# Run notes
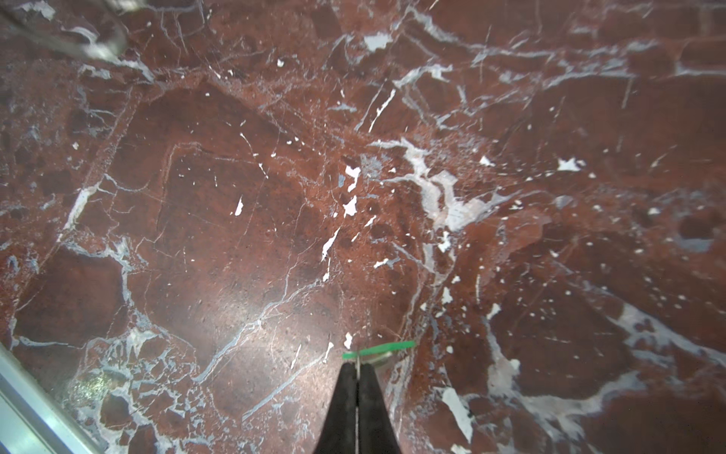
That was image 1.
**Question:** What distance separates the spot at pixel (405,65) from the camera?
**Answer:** 19.0 centimetres

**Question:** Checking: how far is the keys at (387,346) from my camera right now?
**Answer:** 16.0 centimetres

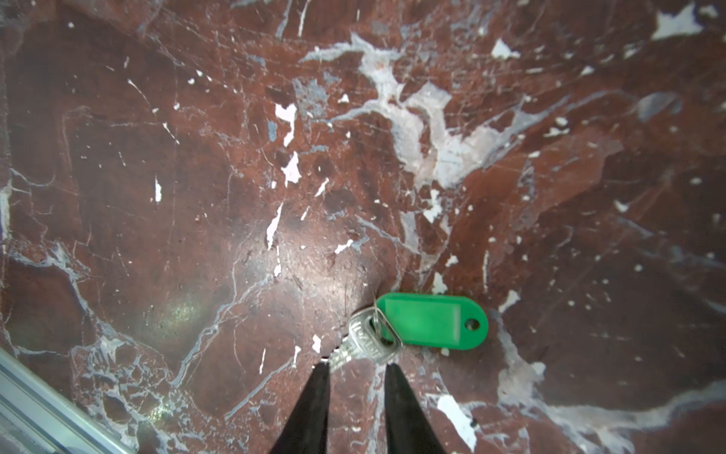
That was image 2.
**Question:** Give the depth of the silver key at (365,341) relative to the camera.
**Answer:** 12.1 centimetres

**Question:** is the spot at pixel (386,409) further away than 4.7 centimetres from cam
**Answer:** yes

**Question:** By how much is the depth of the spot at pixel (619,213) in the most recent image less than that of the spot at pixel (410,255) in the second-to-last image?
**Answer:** 7.6 centimetres

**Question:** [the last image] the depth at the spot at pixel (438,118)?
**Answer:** 10.2 centimetres

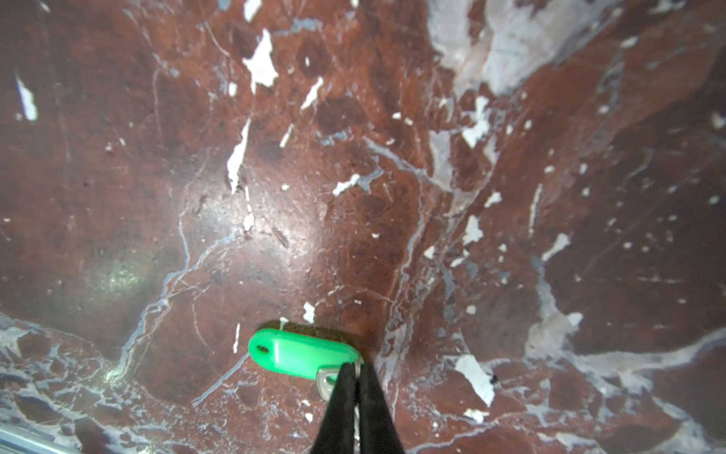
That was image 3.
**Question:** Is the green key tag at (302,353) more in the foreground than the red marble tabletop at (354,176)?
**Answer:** no

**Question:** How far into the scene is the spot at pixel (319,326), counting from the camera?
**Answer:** 10.4 centimetres

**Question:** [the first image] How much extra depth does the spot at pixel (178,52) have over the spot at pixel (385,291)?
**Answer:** 5.6 centimetres

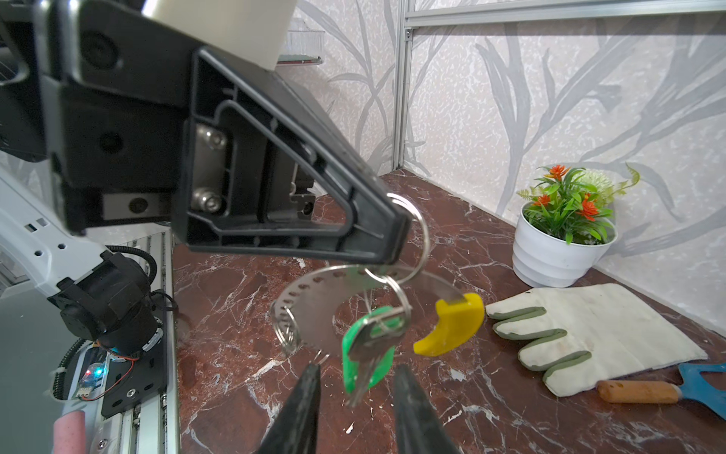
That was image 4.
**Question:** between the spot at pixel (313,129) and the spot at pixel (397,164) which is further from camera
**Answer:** the spot at pixel (397,164)

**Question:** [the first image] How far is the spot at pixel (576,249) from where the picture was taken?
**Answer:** 15.5 centimetres

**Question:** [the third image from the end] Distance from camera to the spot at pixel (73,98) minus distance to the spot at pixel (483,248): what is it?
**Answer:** 4.4 centimetres

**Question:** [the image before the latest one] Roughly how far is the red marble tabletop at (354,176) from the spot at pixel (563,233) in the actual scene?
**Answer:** 7.1 centimetres

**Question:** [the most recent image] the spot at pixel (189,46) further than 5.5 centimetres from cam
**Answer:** yes

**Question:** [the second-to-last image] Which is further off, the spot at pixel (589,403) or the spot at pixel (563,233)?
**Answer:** the spot at pixel (589,403)

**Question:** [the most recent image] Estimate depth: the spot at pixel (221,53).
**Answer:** 7.9 centimetres

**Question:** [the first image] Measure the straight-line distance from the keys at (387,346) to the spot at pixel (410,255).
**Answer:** 5.5 centimetres

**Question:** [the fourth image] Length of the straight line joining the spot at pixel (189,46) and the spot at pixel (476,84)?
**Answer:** 70.3 centimetres

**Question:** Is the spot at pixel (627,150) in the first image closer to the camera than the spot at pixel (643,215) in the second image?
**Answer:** no

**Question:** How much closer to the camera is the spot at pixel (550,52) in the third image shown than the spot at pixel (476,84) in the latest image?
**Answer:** 55.2 centimetres

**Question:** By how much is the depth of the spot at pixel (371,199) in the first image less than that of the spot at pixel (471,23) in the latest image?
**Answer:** 41.1 centimetres

